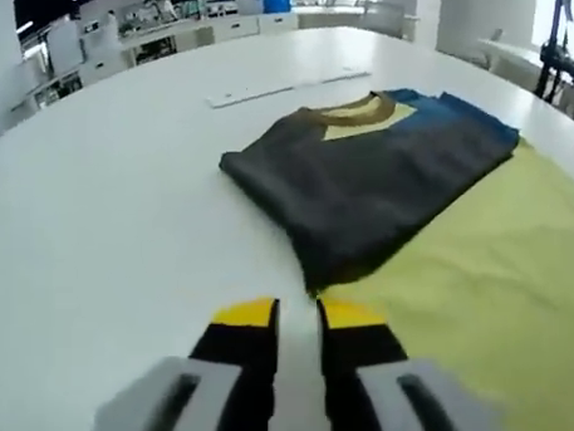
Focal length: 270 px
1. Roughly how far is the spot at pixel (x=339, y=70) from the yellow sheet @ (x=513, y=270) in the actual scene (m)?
0.430
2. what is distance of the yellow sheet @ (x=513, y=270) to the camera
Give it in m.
0.135
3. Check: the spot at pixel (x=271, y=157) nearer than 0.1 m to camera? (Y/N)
N.
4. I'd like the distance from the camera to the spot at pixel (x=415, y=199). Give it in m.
0.186
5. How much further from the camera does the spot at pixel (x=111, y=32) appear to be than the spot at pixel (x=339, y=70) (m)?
0.923
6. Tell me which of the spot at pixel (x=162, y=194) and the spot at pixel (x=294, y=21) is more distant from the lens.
spot at pixel (x=294, y=21)
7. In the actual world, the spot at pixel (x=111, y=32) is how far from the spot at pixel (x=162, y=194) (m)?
2.198
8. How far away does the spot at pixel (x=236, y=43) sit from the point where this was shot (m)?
0.717
